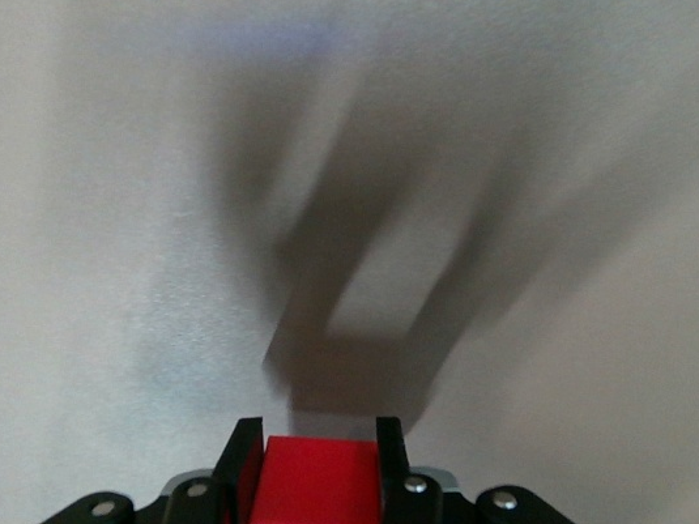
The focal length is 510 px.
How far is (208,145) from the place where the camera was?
0.13m

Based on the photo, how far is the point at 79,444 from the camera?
18.6cm

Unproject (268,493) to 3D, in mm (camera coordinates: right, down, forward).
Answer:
(-22, 62, 136)

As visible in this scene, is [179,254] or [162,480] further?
[162,480]

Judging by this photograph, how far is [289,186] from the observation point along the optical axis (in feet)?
0.45

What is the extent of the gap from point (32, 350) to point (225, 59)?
116 mm

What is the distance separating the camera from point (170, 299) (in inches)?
6.10

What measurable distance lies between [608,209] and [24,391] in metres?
0.20

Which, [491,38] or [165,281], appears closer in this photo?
[491,38]

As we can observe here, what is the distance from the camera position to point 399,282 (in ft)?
0.49

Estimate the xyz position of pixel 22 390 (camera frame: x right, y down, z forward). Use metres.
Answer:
(-0.113, 0.044, 0.173)

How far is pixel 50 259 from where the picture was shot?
0.489 feet

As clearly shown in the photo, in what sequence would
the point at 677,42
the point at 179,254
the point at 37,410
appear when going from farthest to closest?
the point at 37,410 → the point at 179,254 → the point at 677,42

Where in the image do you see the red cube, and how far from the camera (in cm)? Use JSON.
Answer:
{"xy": [312, 484], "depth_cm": 13.9}

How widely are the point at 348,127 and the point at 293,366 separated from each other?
0.08m

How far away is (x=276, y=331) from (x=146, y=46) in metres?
0.09

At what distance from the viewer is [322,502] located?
0.13 m

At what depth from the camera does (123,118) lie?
0.13m
